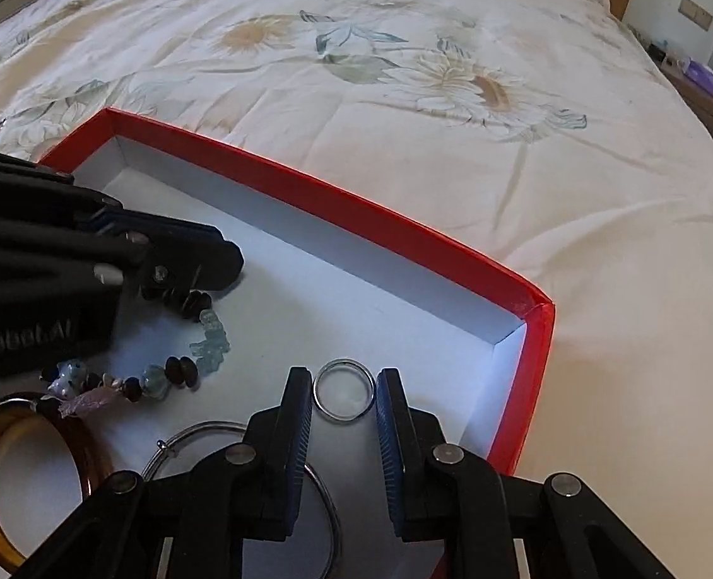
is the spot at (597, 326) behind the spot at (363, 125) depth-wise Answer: No
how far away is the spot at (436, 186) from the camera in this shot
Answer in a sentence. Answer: The camera is 16.8 centimeters from the spot at (436, 186).
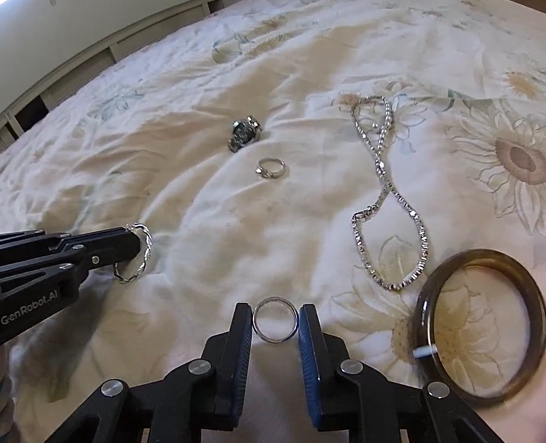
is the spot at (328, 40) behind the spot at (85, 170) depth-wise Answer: Yes
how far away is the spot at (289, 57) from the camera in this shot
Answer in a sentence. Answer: The camera is 27.9 centimeters from the spot at (289, 57).
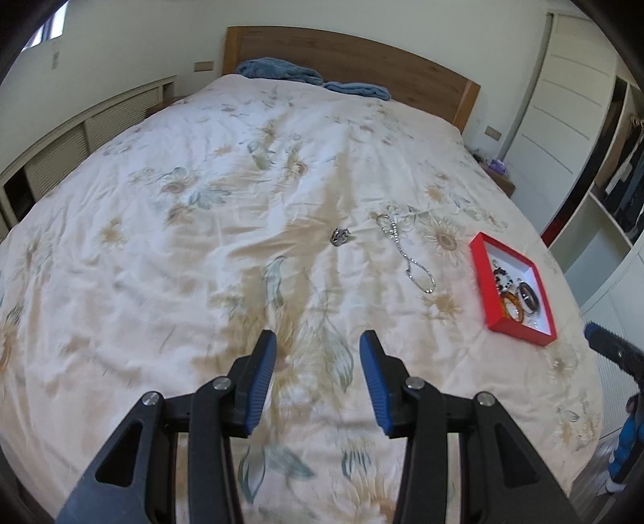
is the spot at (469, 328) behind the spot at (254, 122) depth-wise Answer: No
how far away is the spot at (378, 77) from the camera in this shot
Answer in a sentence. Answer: The camera is 127.4 centimeters from the spot at (378, 77).
